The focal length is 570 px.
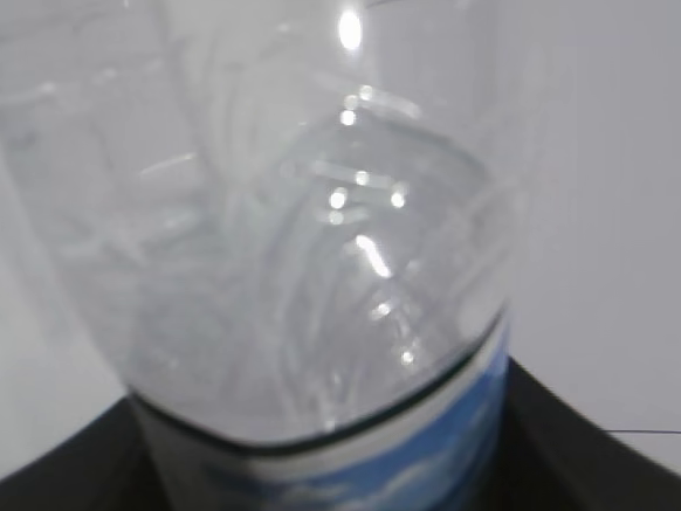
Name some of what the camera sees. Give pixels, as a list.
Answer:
- bottle (298, 228)

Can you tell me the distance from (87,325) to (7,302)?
0.067m

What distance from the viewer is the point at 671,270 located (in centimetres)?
29.4

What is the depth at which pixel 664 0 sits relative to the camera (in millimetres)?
263

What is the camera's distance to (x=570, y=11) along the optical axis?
0.275 metres

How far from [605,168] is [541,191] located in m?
0.032

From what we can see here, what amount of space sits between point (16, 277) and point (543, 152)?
290 millimetres

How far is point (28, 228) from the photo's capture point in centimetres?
32.7

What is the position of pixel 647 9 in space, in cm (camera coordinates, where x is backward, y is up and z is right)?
(-26.6, 11.5, 14.3)

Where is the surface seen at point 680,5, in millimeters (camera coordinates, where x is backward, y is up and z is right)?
(-262, 115, 156)

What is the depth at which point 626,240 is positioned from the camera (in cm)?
29.6

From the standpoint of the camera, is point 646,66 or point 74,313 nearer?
point 646,66

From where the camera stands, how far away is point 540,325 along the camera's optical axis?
1.054ft

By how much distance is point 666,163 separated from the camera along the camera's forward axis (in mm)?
282

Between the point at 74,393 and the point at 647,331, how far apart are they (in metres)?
0.330

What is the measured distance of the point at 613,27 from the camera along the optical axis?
0.892ft
